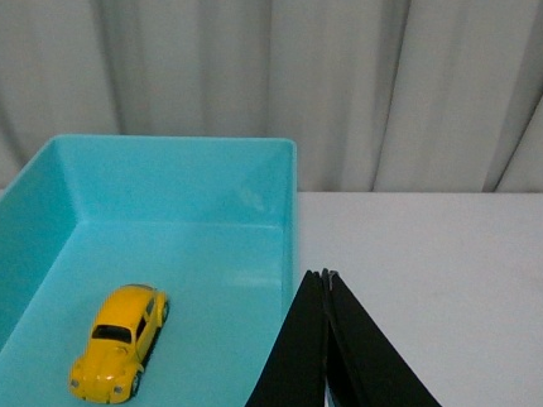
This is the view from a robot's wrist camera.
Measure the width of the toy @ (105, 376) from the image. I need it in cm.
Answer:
About 4.4 centimetres across.
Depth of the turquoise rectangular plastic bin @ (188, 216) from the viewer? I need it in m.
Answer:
That's 0.535 metres.
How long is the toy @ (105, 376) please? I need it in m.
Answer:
It comes to about 0.091 metres.
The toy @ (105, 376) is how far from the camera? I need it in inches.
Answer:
Roughly 13.6 inches.
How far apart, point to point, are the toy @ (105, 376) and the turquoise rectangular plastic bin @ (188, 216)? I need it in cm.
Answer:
Straight line: 21.2 centimetres.
